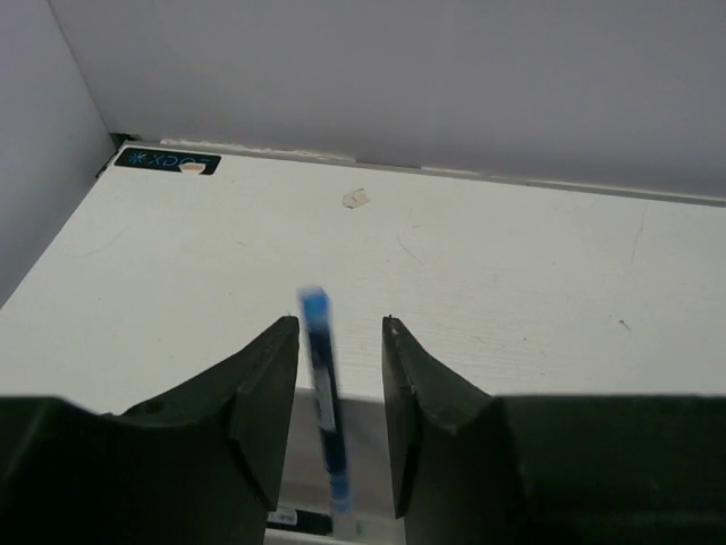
What's the z-distance of the point at [651, 375] from the camera? I need it in m.

about 0.336 m

Camera-to-point at [73, 52] range? I need it in m.

about 0.458 m

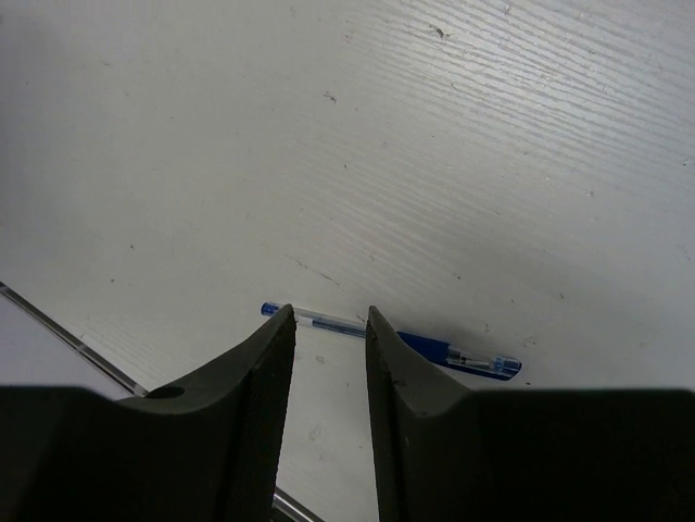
What's the z-distance of the point at [377, 291] from the camera? I need it in m.

about 0.238 m

Camera-to-point at [456, 56] range? I need it in m.

about 0.200 m

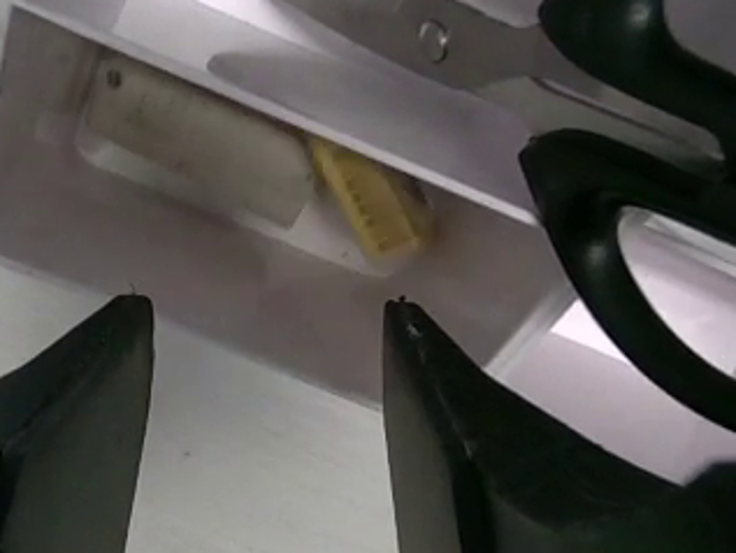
What's the z-distance of the point at [184, 414] from the camera? I need it in m.

about 0.247 m

Camera-to-point at [354, 196] range? I need it in m.

about 0.202 m

